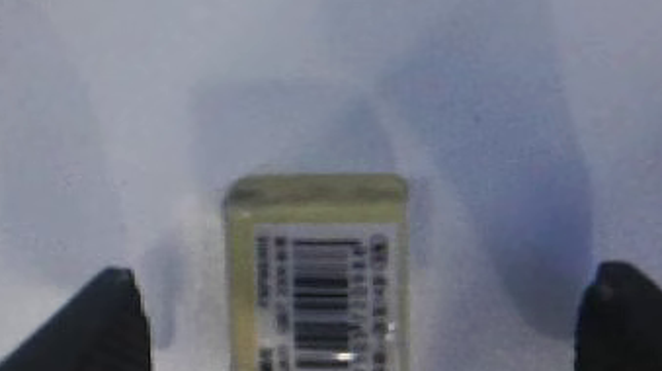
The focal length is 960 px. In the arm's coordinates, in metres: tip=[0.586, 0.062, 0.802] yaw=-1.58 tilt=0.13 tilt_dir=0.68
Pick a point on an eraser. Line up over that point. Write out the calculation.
Eraser: at (319, 311)
Going straight down, the gripper lands at: (359, 292)
Error right in the image ≈ -0.004 m
Error up in the image ≈ 0.002 m
Image right, in the arm's axes = (cos(yaw), sin(yaw)) = (cos(-1.58), sin(-1.58)) = (-0.009, -1.000)
Image up, in the arm's axes = (-sin(yaw), cos(yaw)) = (1.000, -0.009)
Move = error right * image right + error up * image up = -0.004 * (-0.009, -1.000) + 0.002 * (1.000, -0.009) = (0.002, 0.004) m
New position = tip + move = (0.586, 0.062) + (0.002, 0.004) = (0.588, 0.066) m
Length of the move = sqrt(0.002^2 + 0.004^2) = 0.004 m
Lined up already (within 0.02 m)? 0.004 < 0.02, so yes
